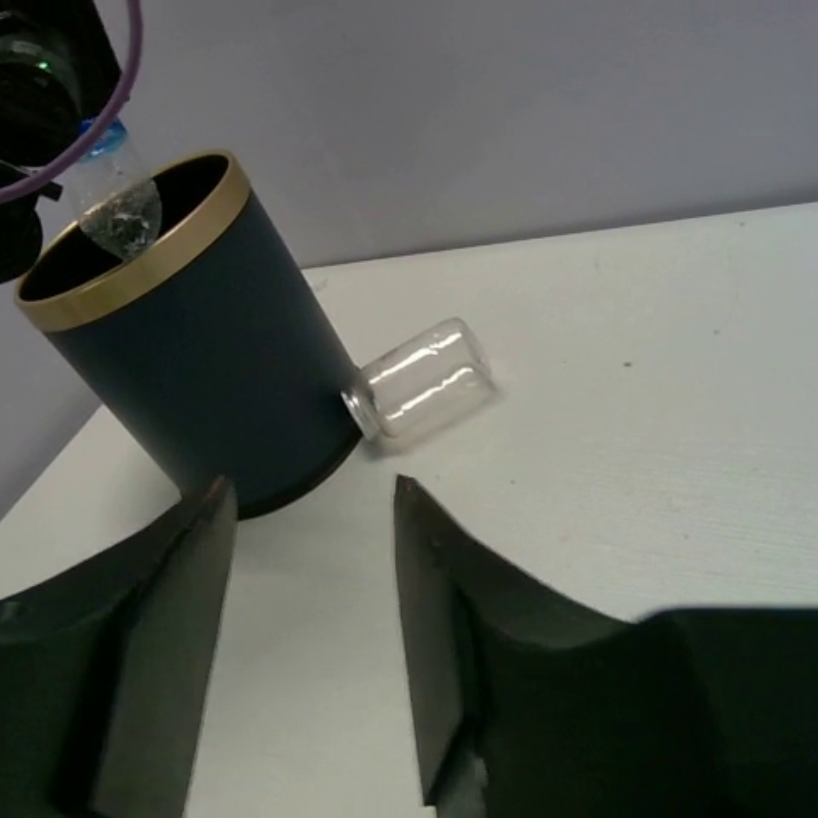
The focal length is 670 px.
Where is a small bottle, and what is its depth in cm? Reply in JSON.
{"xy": [111, 188], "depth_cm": 43.9}
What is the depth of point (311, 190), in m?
0.87
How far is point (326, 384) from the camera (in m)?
0.62
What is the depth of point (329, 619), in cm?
51.2
